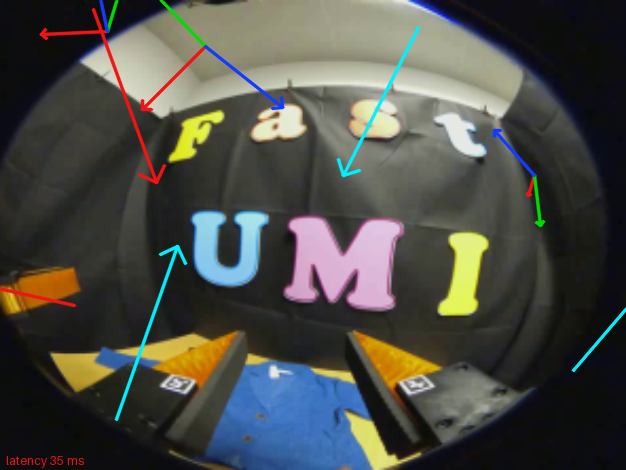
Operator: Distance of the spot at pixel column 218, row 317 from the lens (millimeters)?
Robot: 718 millimetres
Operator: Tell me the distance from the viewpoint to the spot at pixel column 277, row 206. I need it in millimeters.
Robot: 704 millimetres
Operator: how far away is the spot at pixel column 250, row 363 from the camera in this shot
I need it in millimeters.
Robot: 626 millimetres
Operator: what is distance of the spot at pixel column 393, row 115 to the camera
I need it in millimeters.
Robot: 658 millimetres
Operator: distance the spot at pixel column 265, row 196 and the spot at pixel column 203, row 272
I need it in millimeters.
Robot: 417 millimetres
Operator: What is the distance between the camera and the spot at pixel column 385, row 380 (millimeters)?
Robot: 70 millimetres
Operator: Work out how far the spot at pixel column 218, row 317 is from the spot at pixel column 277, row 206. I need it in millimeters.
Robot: 553 millimetres
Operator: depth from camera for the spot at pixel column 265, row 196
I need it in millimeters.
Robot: 715 millimetres
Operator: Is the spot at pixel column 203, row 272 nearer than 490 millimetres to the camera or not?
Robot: no
